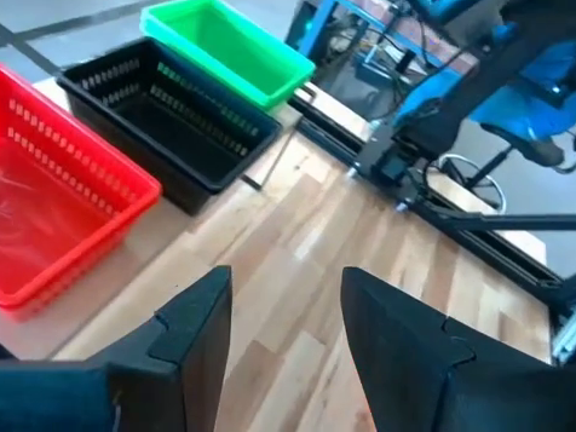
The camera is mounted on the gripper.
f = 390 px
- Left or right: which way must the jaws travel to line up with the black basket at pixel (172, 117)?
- Left.
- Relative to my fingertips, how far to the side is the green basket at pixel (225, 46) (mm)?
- Left 50 millimeters.
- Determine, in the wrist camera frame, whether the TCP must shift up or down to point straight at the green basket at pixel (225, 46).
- Up.
